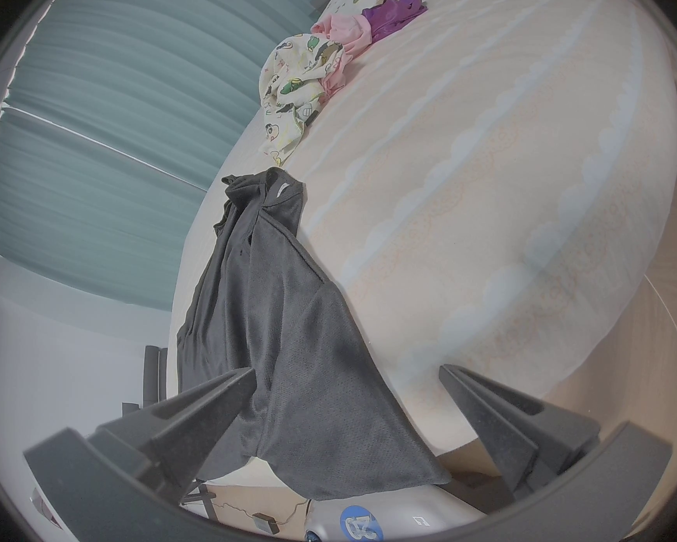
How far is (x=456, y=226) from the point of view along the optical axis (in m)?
0.102

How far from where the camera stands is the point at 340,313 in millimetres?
133

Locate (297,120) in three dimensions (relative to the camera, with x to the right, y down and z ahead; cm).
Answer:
(-6.3, -23.1, 26.3)

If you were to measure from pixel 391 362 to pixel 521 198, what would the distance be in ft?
0.379

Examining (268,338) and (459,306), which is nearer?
(459,306)

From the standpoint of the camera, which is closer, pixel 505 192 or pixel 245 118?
pixel 505 192

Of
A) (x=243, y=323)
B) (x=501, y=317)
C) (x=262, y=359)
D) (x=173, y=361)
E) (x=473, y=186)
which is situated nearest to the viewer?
(x=501, y=317)

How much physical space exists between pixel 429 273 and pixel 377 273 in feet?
0.112

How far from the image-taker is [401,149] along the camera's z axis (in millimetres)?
145

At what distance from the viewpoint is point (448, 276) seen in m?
0.099

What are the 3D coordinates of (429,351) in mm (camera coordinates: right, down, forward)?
(47, 42, 95)

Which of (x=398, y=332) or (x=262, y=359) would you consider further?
(x=262, y=359)

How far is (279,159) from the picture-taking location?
11.81 inches

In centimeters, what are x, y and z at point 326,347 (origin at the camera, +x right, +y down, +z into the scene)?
(-0.8, 5.2, 13.1)

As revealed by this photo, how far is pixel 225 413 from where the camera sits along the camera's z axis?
0.210ft

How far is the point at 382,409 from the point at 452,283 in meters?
0.079

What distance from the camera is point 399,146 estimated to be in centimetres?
14.7

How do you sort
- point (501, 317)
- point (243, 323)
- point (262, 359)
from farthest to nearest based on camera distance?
1. point (243, 323)
2. point (262, 359)
3. point (501, 317)

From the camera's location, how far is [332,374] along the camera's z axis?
0.120 metres

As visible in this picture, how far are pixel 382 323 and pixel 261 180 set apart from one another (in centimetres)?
27.8

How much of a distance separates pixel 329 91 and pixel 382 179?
0.845 ft

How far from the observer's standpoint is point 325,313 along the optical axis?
0.140 metres

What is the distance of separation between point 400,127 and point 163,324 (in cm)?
283.4
